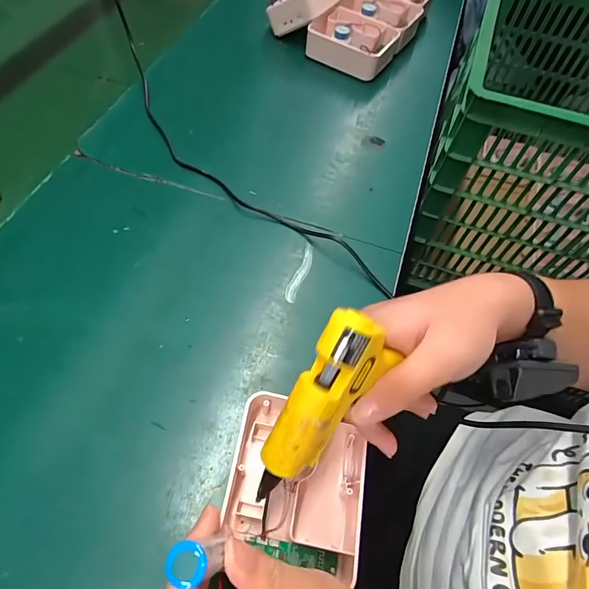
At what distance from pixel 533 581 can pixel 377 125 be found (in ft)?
1.812

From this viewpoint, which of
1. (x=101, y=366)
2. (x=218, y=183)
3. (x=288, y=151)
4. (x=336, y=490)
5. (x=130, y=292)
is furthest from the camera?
(x=288, y=151)

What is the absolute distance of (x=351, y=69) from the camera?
25.60 inches

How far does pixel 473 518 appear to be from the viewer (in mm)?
371

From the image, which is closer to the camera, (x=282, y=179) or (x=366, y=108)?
(x=282, y=179)

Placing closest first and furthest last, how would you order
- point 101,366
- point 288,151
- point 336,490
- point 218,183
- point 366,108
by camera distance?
1. point 336,490
2. point 101,366
3. point 218,183
4. point 288,151
5. point 366,108

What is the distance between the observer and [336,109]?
0.599 m

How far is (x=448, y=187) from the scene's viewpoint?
0.651m

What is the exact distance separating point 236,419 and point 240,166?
1.087ft

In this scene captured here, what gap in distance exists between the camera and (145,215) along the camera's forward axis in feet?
1.495

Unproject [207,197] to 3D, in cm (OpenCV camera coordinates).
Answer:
(-10.9, -11.7, 48.3)

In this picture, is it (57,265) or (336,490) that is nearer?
(336,490)

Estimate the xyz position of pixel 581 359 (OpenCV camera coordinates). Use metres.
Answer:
(0.270, 0.063, 0.387)

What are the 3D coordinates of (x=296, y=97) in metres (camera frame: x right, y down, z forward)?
(0.000, -0.291, 0.603)

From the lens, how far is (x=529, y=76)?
916 mm

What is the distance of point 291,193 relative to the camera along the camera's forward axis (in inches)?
20.22

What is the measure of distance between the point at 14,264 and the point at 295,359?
31.4 cm

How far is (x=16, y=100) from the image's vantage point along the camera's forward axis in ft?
1.987

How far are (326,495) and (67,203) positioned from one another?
422mm

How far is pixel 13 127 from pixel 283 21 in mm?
469

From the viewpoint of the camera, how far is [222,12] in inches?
26.35

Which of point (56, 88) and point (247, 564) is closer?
point (247, 564)

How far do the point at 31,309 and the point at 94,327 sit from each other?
6.8 centimetres
